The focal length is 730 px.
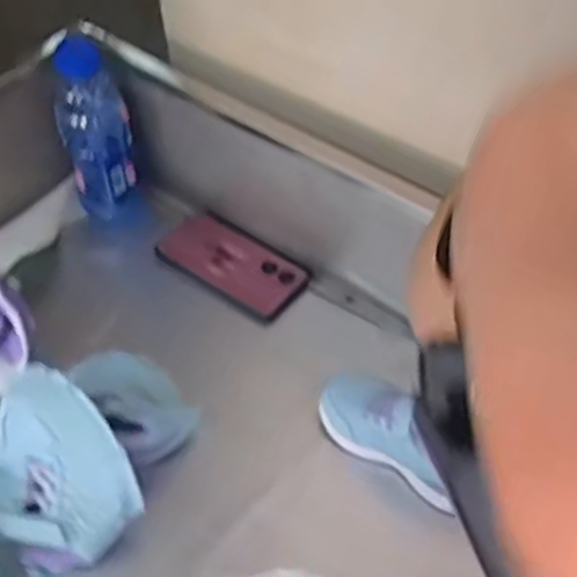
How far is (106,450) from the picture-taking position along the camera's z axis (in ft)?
1.96

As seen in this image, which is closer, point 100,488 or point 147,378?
point 100,488

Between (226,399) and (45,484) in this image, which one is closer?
(45,484)

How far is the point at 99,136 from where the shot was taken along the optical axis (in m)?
0.79

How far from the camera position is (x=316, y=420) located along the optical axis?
0.69m

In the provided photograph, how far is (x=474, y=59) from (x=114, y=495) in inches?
19.07

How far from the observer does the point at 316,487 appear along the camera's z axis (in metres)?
0.65

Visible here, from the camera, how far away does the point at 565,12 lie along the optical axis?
0.54 metres

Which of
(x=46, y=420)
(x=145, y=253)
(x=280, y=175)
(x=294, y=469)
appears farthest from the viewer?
(x=145, y=253)

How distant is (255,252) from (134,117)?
0.20 metres

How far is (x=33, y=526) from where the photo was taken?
1.925 feet

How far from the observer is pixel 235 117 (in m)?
0.70

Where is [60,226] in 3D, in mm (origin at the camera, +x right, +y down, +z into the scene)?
(-255, -69, 854)

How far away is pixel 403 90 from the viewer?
0.74m

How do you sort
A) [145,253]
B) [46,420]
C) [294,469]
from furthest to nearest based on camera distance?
[145,253]
[294,469]
[46,420]

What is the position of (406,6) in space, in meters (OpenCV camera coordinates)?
(0.104, -0.247, 0.645)

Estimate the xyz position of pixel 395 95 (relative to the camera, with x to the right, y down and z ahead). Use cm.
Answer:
(10.9, -19.6, 74.5)

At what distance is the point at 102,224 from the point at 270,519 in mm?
415

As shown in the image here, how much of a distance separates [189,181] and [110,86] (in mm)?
129

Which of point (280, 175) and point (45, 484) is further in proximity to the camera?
point (280, 175)

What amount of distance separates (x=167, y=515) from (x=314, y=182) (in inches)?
13.27

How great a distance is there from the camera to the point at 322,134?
27.80 inches

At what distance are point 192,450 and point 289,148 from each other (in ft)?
0.97
